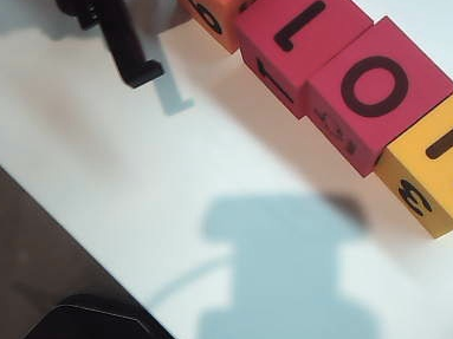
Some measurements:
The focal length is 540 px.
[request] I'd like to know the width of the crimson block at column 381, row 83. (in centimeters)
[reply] Approximately 6.3cm.
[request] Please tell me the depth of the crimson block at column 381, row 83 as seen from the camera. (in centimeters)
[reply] Approximately 25.6cm.
